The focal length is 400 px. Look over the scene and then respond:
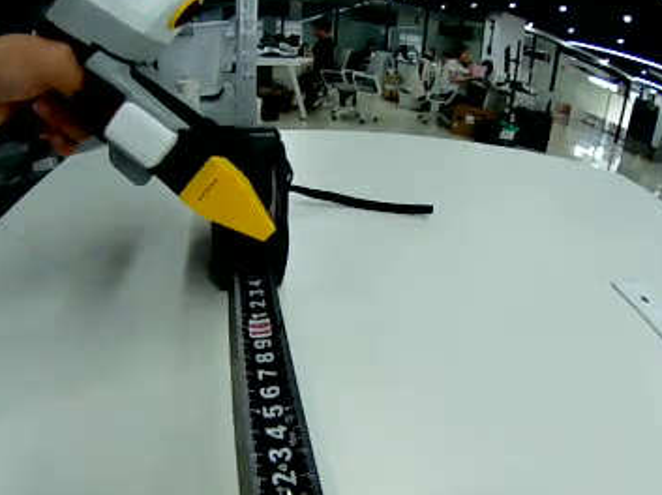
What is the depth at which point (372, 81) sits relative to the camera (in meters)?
4.460

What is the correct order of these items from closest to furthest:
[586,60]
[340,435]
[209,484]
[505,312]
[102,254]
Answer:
[209,484]
[340,435]
[505,312]
[102,254]
[586,60]

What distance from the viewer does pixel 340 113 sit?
439.1cm

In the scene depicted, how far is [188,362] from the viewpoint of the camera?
17.6 centimetres

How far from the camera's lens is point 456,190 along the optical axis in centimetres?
42.7

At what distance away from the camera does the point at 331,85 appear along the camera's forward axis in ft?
14.284

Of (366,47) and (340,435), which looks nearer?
(340,435)

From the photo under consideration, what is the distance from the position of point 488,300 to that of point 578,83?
6.271 meters

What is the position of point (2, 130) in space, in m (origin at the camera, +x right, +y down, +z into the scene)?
(-0.189, -0.082, 0.169)

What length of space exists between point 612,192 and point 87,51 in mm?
764

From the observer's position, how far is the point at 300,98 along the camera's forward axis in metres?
4.003

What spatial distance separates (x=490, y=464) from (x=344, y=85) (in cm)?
462.5

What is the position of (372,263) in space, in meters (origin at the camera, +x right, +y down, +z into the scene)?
(0.028, 0.011, 0.269)

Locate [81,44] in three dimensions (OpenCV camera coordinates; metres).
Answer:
(-0.124, -0.114, 0.158)

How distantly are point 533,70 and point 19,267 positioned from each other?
20.355 ft

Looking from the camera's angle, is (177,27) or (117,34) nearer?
(117,34)

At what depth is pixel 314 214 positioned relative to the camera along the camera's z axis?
1.086ft

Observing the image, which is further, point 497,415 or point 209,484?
point 497,415

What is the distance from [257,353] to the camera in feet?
0.540

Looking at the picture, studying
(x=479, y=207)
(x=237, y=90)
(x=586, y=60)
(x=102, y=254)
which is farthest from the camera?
(x=586, y=60)

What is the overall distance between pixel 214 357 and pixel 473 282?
17.7 centimetres

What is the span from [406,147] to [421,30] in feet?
19.656

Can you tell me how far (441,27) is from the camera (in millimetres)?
5354
